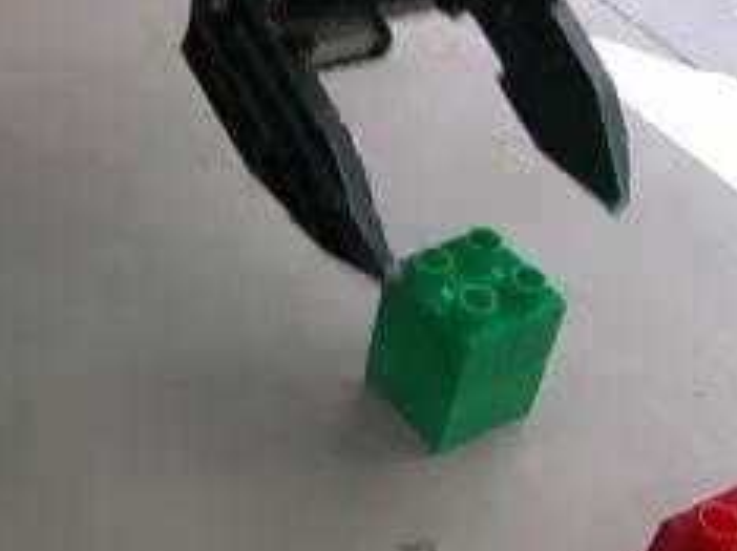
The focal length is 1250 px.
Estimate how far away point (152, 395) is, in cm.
30.4
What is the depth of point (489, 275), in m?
0.293
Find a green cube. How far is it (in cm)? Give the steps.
Location: (467, 322)
Edges: (399, 411), (529, 266)
Size in pixels = √((529 - 399)² + (411 - 266)²) = 195 px
True size ≈ 4.6 cm
Depth = focal length · true size / size in pixels = 1250 · 4.6 / 195 = 29.5 cm
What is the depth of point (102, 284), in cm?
32.9
